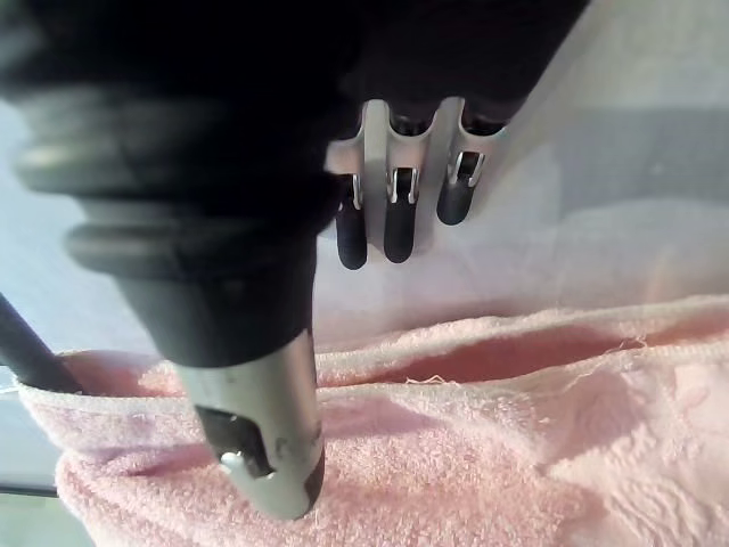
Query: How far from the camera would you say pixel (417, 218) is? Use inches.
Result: 5.4 in
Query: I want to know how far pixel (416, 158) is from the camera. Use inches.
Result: 4.4 in
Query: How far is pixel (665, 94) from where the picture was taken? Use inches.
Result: 4.1 in
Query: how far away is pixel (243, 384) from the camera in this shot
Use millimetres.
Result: 62 mm
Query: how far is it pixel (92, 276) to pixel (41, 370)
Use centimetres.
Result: 4.8 cm
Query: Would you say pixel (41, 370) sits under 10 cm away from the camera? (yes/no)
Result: No
